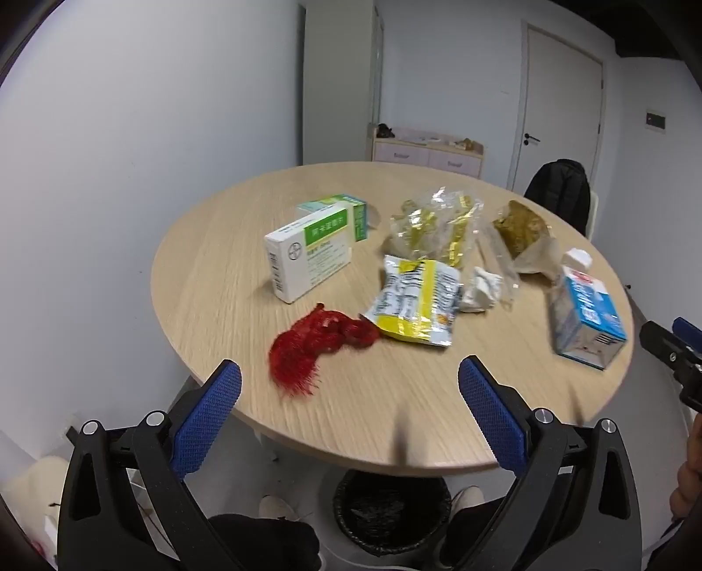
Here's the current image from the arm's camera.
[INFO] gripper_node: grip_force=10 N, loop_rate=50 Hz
What distance separates the surface at (422, 168) from the camera? Answer: 73.3 centimetres
From the camera, how far is the black-lined bin near (390, 510)? Answer: 57.9 centimetres
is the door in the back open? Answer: No, the door in the back is closed.
Less than 19 centimetres from the camera: is that where the round wooden table near (246, 246) is? Yes or no? Answer: no
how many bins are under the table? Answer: There is one bin under the table.
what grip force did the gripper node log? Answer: The logged grip force is 10 N.
what is distance of the crumpled white paper near (480, 287) to the camera Answer: 20.9 centimetres
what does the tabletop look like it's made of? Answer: Light wood or wood laminate
